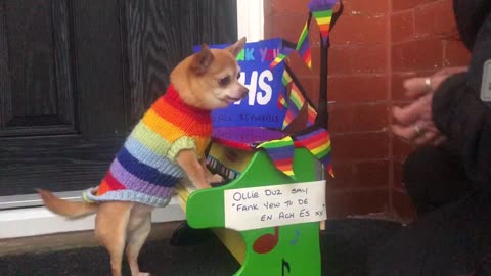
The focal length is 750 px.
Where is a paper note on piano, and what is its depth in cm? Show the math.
Position in the image: (275, 205)
Edges: (225, 211), (324, 199)
Apparent size = √((324 - 225)² + (211 - 199)²) = 100 px
Actual size ≈ 15.0 cm
Depth = focal length · actual size / apparent size = 750 · 15.0 / 100 = 112.5 cm
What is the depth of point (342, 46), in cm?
149.9
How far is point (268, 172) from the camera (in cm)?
112.1
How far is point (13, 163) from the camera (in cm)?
146.0
